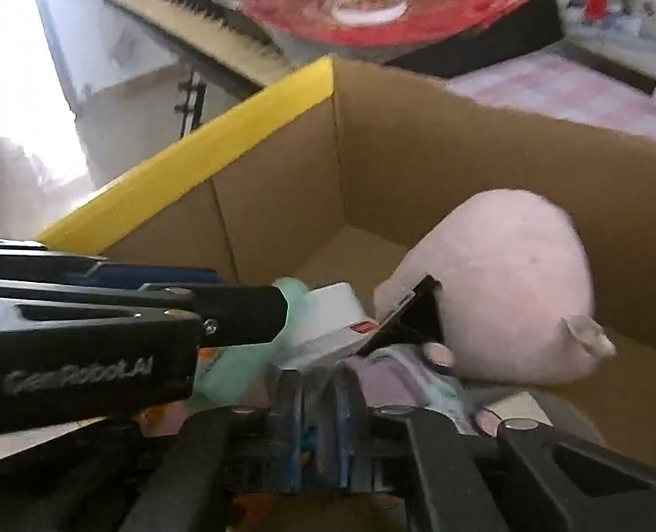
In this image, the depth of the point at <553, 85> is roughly 50.7 cm.
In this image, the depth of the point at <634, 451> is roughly 23.0 cm.
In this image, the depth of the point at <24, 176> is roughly 205.0 cm.
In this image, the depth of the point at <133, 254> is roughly 23.9 cm.
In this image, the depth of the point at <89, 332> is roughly 9.7 cm.
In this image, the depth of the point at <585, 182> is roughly 23.7 cm.
